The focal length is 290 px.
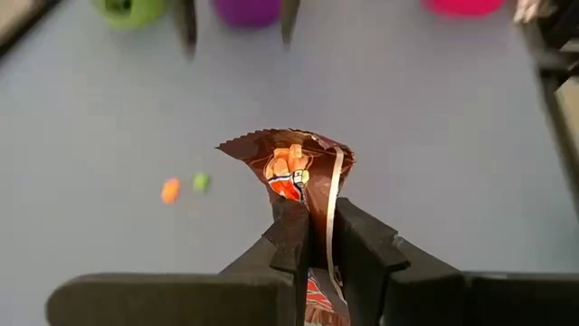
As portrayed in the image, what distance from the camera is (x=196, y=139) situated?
0.32m

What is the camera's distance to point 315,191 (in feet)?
0.32

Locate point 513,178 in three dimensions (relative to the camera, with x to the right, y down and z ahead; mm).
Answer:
(205, 12, 269)

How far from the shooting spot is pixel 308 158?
106 mm

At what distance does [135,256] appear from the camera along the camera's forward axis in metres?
0.26

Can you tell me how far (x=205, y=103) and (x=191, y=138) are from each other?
5.1cm

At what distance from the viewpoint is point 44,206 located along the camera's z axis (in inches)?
11.58

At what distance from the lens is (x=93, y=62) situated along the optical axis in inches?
16.17

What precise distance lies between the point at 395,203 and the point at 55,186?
346 mm

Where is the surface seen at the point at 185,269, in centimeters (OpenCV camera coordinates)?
(-9.1, 8.8, 25.0)

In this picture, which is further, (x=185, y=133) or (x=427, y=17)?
(x=427, y=17)

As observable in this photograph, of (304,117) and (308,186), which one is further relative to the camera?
(304,117)

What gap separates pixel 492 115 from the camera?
307 millimetres

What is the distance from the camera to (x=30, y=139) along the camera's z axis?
1.127 feet

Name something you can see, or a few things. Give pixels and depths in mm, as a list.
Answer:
- candy (303, 170): 105 mm

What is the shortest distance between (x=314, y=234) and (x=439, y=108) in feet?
0.93

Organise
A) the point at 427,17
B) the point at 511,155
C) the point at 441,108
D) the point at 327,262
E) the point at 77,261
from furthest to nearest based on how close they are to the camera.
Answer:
the point at 427,17 > the point at 441,108 > the point at 511,155 > the point at 77,261 > the point at 327,262

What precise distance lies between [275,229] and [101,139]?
0.34 meters
